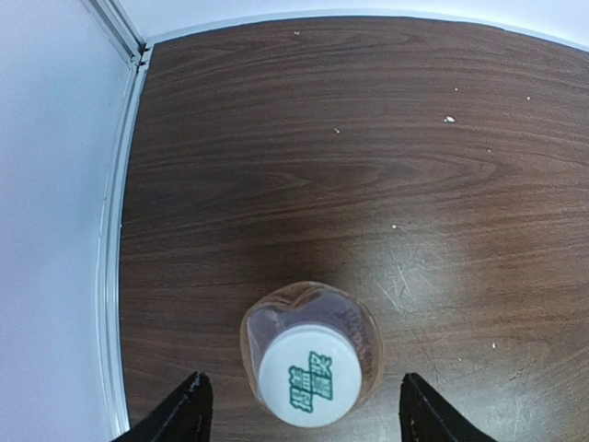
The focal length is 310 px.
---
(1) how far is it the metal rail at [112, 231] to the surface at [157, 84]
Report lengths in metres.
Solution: roughly 0.19 m
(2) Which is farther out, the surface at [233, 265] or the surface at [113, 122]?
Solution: the surface at [113, 122]
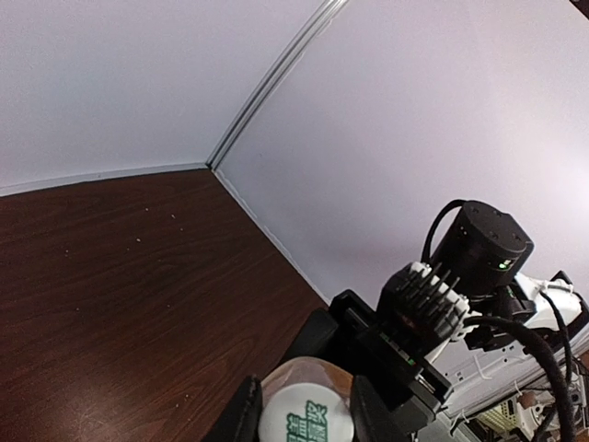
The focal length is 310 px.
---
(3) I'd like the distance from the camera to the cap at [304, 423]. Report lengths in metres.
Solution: roughly 0.07 m
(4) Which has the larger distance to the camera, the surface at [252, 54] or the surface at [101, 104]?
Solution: the surface at [252, 54]
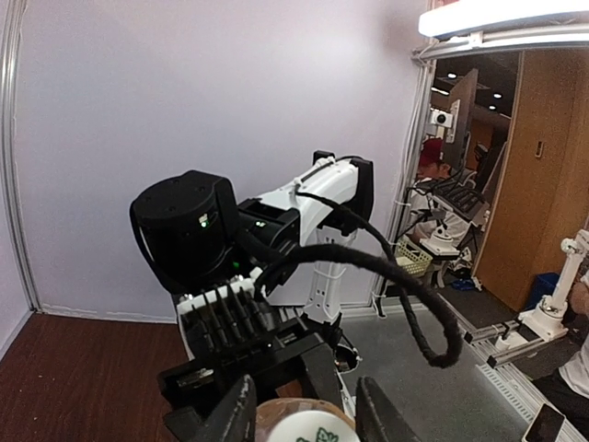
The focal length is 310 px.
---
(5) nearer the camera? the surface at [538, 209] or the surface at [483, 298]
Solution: the surface at [538, 209]
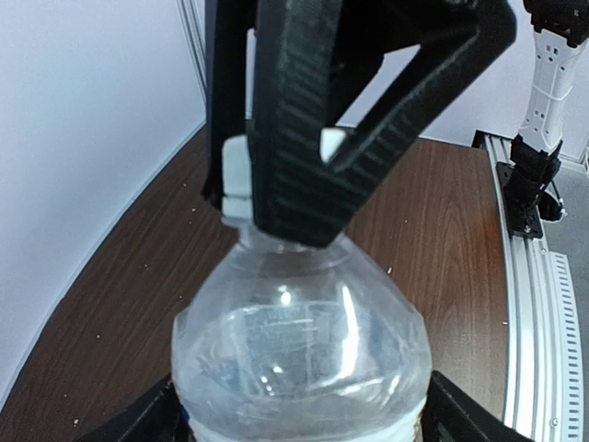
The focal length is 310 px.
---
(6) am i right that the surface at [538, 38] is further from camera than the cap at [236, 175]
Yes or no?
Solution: yes
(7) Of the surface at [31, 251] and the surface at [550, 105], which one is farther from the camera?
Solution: the surface at [31, 251]
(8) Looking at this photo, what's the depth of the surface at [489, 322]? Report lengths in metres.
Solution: roughly 0.35 m
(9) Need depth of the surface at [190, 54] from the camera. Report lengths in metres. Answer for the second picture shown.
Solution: roughly 0.50 m
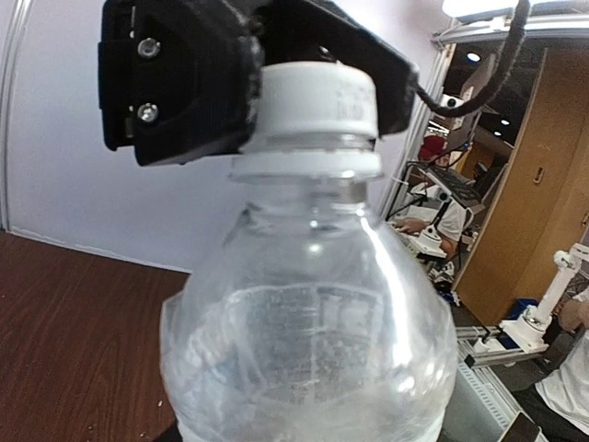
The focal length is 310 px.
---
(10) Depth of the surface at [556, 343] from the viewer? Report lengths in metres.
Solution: roughly 0.77 m
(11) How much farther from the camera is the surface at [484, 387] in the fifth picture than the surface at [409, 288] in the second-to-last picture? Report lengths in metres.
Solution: 0.18 m
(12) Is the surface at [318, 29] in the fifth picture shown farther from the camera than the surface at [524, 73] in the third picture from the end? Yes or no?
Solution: no
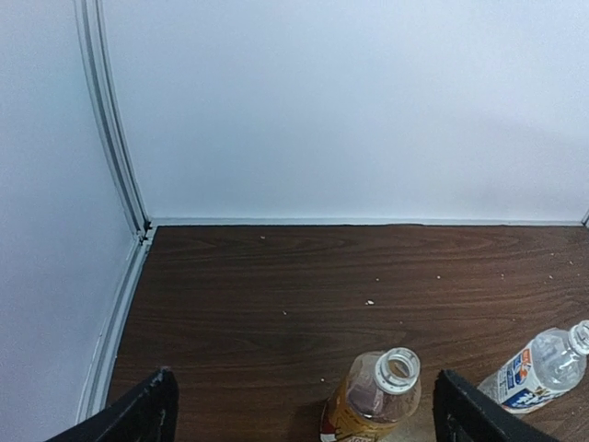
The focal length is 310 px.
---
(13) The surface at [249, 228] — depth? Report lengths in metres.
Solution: roughly 0.55 m
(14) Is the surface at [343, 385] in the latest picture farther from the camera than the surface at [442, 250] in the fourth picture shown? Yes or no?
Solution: no
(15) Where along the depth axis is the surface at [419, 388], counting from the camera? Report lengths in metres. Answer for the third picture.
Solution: roughly 0.61 m
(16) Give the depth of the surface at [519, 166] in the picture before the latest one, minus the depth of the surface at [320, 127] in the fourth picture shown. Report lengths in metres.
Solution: 2.32 m
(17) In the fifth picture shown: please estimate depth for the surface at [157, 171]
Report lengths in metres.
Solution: roughly 0.64 m
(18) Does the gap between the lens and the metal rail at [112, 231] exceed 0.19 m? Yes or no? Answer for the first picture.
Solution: yes
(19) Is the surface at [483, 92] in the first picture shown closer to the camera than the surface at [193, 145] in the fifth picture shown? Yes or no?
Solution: no
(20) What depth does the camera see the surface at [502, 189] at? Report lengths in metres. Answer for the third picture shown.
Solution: roughly 2.56 m
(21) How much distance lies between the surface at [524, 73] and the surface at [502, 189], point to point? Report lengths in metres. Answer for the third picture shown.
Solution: roughly 1.16 m
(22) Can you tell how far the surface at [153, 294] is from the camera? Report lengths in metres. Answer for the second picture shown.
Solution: roughly 0.45 m
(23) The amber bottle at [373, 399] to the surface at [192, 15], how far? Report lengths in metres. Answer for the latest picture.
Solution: roughly 0.49 m
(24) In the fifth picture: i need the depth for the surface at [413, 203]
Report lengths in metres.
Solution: roughly 0.80 m
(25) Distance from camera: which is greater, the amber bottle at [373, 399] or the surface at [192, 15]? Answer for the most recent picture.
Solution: the surface at [192, 15]
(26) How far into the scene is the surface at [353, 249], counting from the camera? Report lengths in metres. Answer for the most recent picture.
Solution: roughly 0.53 m
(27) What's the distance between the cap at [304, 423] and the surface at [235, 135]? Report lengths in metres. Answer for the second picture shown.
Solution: roughly 0.82 m
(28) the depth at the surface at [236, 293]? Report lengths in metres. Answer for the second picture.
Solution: roughly 0.58 m
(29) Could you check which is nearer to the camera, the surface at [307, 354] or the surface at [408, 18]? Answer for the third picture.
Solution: the surface at [307, 354]
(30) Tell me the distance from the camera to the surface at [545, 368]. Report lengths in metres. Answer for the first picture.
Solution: roughly 0.23 m
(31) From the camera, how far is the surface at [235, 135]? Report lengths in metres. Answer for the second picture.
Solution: roughly 0.81 m
